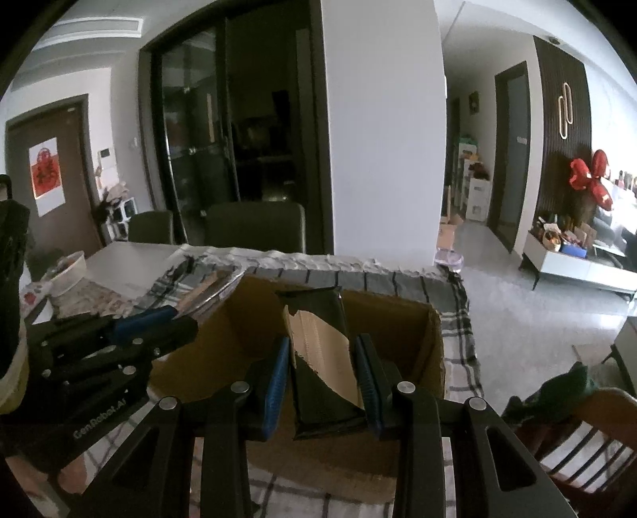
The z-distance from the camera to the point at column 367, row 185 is 47.5 inches.
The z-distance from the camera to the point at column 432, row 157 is 40.6 inches.
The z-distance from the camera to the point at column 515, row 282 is 63.7 inches.
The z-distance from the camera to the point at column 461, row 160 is 115.2 inches.
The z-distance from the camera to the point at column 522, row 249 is 69.8 inches.
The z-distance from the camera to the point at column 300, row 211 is 25.5 inches.
